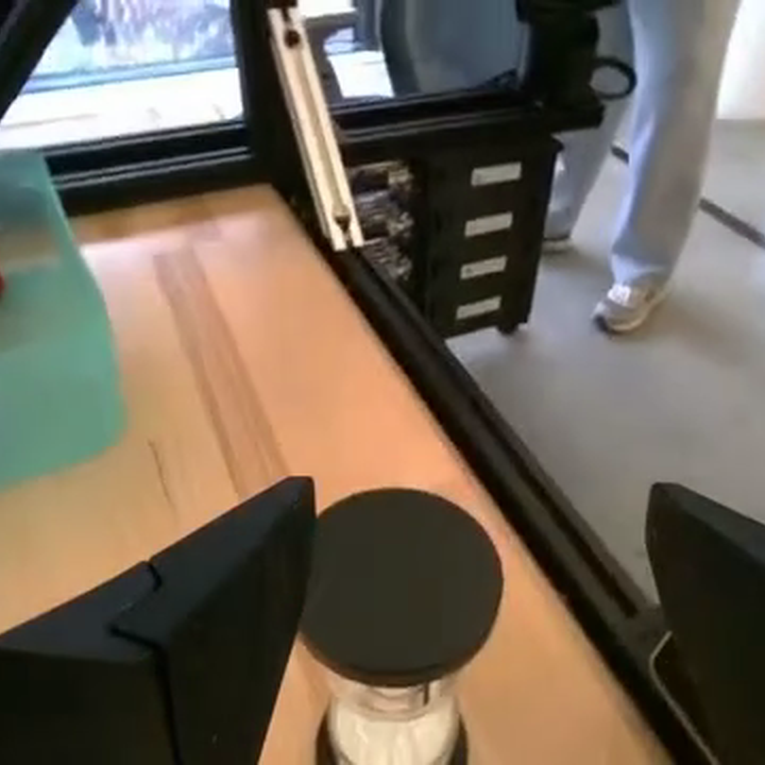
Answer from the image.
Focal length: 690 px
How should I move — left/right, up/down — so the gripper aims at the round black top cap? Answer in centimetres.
left: 1.2, down: 3.3
